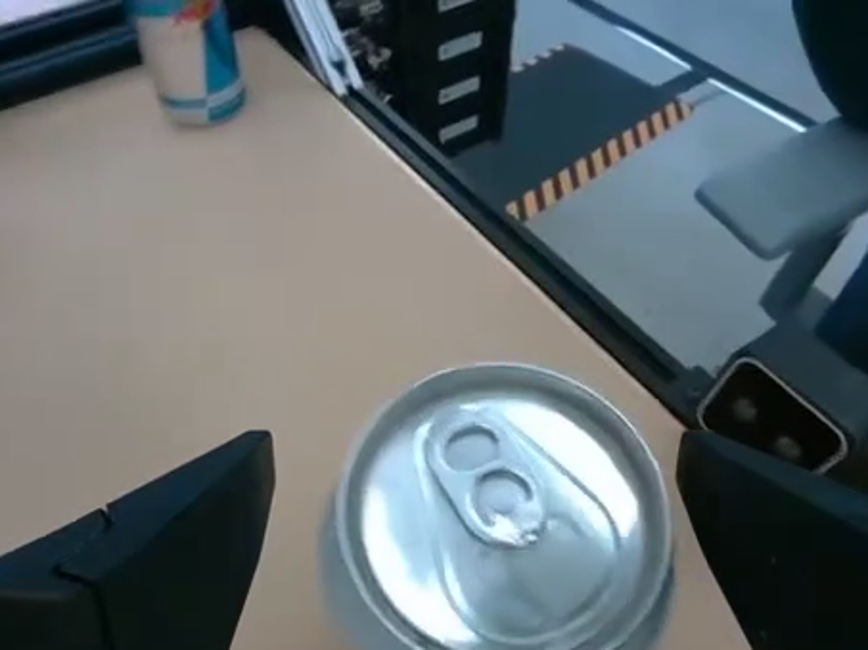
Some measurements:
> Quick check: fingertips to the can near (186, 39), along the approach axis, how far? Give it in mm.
Estimated 282 millimeters.
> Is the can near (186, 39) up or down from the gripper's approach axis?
Shift up.
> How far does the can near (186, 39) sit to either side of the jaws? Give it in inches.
That's 5.5 inches left.
